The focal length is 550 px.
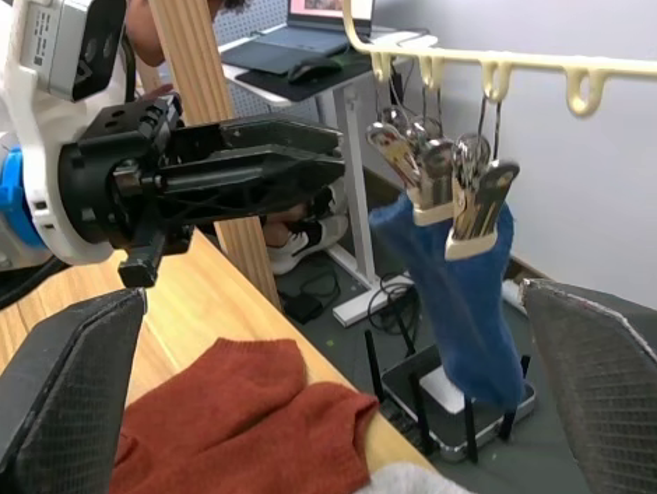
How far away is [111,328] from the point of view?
0.084 metres

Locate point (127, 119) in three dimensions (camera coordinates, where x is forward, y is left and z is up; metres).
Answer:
(0.219, 0.083, 0.053)

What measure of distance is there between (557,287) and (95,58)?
0.624ft

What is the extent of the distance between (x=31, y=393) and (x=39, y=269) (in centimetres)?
23.5

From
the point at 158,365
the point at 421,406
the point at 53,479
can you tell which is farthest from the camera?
the point at 421,406

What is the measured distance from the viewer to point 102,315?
82mm

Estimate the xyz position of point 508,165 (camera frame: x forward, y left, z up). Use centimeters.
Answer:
(20.7, -6.6, 3.0)

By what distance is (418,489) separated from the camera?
33.0 centimetres

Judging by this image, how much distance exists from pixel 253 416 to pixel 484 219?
0.241 metres

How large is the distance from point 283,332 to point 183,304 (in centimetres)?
11.2

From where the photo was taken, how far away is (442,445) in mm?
998

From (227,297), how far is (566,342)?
43.8 cm

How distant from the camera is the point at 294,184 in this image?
0.208 m

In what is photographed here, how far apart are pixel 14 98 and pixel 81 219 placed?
2.05 inches

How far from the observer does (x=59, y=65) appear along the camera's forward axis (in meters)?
0.193

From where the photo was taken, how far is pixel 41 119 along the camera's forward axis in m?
0.202

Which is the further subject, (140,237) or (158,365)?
(158,365)

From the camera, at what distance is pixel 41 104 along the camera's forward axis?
202 millimetres

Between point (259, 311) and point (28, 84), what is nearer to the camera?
point (28, 84)

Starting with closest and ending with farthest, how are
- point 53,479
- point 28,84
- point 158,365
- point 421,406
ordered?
point 53,479 → point 28,84 → point 158,365 → point 421,406

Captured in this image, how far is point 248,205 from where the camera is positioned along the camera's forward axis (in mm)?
211

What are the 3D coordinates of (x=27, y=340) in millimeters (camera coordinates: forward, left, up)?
(73, 42, -13)
